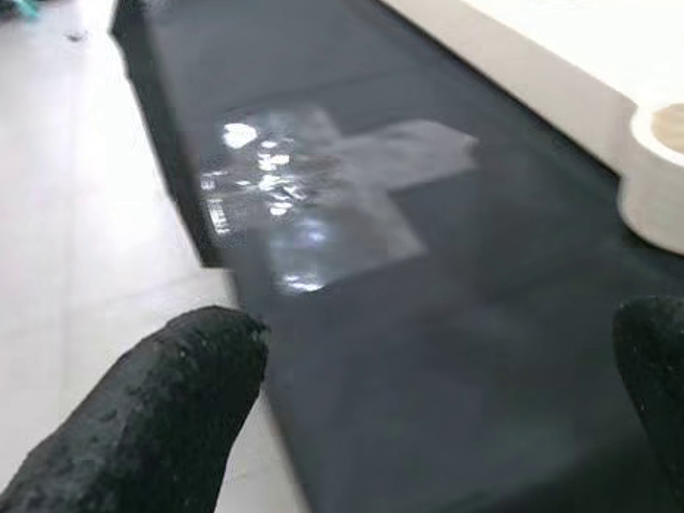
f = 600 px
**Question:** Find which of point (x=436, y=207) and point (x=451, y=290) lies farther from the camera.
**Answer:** point (x=436, y=207)

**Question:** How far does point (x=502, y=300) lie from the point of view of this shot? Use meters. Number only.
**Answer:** 0.215

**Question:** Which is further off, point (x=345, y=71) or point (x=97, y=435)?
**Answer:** point (x=345, y=71)

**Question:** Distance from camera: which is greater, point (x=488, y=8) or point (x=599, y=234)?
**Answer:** point (x=488, y=8)

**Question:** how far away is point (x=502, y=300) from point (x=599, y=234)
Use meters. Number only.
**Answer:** 0.058

